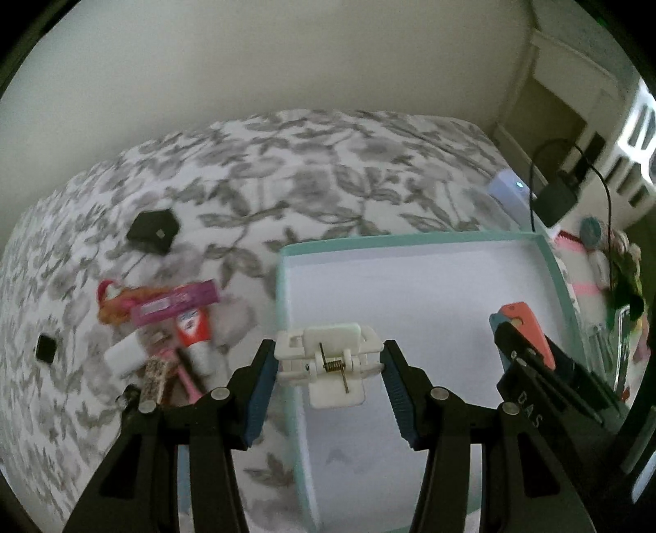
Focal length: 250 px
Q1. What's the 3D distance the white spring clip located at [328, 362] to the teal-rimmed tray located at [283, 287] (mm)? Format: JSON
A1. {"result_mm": 95}

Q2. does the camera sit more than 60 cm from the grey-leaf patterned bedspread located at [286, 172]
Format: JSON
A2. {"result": false}

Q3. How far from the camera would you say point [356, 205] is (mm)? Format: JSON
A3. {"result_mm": 253}

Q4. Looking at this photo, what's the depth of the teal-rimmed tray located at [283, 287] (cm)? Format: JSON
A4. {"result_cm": 18.5}

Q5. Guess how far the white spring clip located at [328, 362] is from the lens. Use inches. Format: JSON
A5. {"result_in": 4.0}

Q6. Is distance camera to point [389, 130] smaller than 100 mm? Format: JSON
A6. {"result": false}

